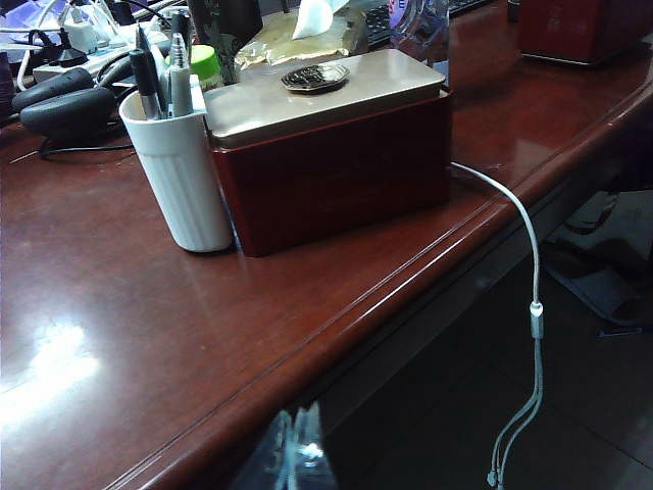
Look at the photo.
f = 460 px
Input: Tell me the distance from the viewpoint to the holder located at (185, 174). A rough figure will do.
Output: About 11 inches from the camera.
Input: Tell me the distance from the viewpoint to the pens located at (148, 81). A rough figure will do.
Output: About 11 inches from the camera.
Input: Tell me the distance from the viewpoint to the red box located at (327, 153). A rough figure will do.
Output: About 11 inches from the camera.
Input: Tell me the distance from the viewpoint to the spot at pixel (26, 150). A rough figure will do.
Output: About 21 inches from the camera.
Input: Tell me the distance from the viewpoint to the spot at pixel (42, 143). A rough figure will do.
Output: About 22 inches from the camera.
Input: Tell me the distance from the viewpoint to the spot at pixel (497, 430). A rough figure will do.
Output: About 39 inches from the camera.
